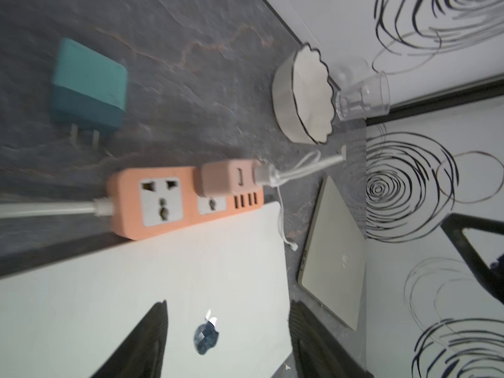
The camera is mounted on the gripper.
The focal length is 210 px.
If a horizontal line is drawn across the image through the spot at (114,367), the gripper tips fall above it.
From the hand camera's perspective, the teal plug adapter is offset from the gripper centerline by 88mm up.
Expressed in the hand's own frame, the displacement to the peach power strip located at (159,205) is 53mm to the left, 4mm up and 81mm forward.
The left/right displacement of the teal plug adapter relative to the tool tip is 91mm to the left.
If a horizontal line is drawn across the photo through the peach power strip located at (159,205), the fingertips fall below it.
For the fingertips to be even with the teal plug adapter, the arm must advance 94mm.
